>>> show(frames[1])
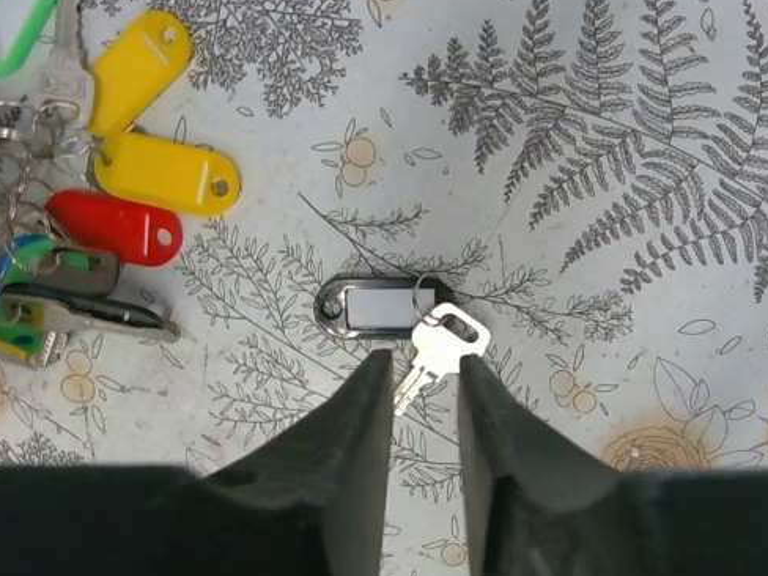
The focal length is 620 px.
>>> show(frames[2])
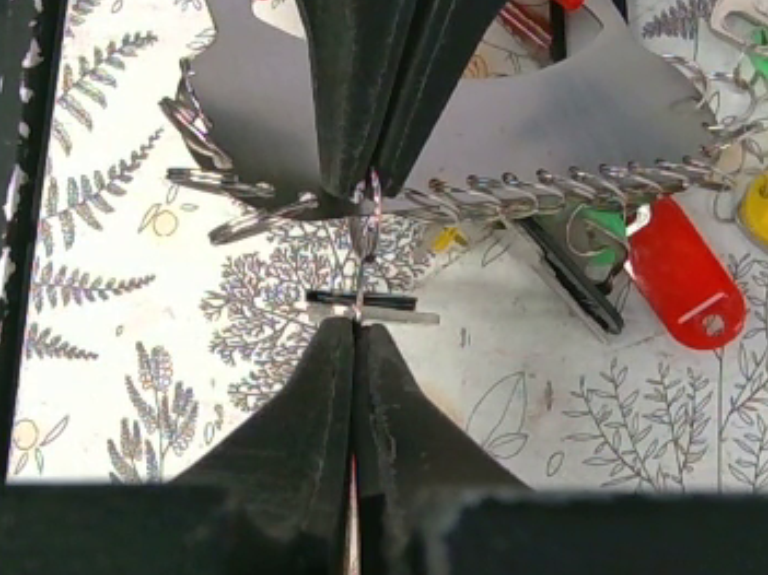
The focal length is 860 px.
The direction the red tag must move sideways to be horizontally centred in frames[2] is left.
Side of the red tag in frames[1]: left.
